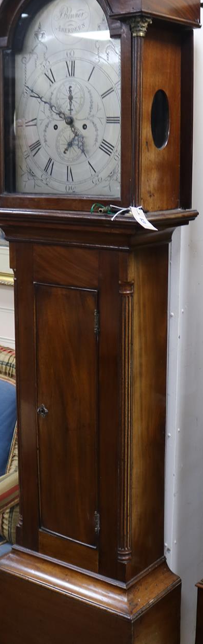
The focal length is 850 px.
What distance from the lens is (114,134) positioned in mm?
1841

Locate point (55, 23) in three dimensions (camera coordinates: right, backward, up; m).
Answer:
(-0.10, -1.90, 0.65)

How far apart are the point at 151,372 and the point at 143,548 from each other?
17.5 inches

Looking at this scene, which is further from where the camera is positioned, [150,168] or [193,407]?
[193,407]

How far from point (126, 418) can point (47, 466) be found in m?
0.30

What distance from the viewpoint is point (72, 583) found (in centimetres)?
210

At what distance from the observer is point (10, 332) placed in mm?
2911

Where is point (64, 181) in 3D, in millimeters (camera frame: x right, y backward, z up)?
(-83, -1950, 317)

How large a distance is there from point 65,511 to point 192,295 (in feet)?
2.07

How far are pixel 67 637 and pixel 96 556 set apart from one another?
0.75 ft

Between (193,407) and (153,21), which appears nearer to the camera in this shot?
(153,21)

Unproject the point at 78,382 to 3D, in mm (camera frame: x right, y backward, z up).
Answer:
(-54, -2033, -144)

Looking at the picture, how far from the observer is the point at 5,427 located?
8.71 ft

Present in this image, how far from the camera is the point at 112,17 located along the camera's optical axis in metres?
1.75

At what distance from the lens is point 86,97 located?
1.88 metres

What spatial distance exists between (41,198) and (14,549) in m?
0.94

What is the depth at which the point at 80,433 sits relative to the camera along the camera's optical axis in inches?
80.9

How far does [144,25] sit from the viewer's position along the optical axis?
1.74 m

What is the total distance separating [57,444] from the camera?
6.93 feet

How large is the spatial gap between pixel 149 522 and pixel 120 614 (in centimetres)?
24
